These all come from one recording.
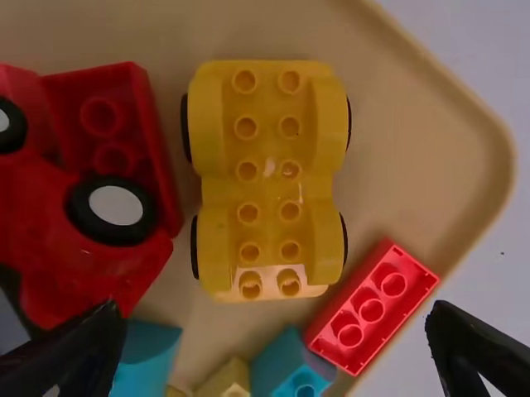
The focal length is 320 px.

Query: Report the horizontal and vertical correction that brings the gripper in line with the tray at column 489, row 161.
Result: right: 10.5 cm, up: 2.2 cm
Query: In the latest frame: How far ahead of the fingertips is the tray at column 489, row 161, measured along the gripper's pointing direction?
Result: 7.8 cm
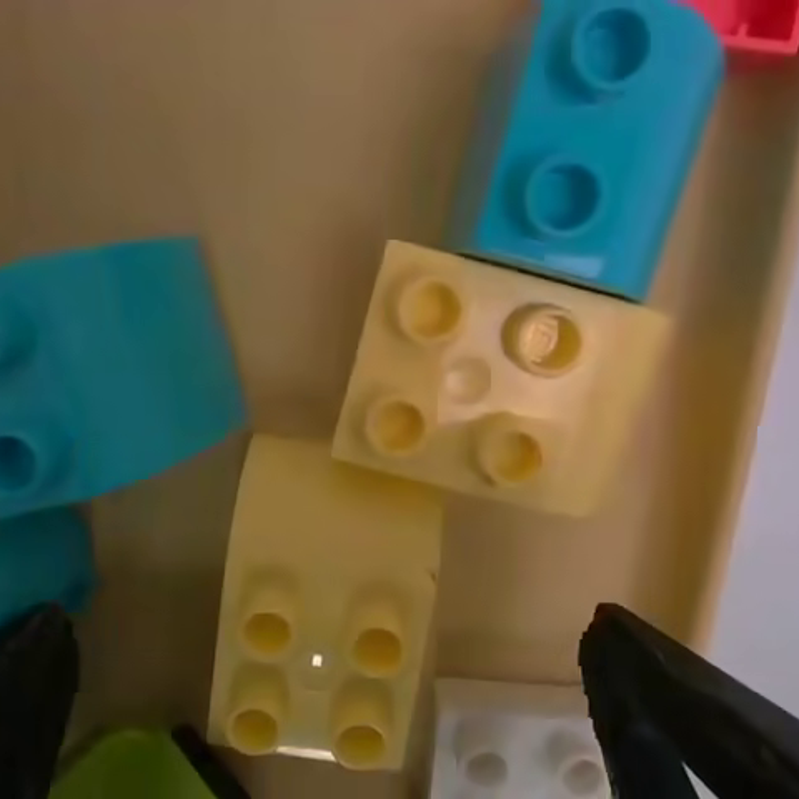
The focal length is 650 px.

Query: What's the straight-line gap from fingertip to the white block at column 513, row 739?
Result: 4.3 cm
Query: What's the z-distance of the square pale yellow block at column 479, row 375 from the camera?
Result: 9.1 cm
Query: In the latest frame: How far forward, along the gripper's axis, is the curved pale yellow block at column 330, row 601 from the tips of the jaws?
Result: 0.7 cm
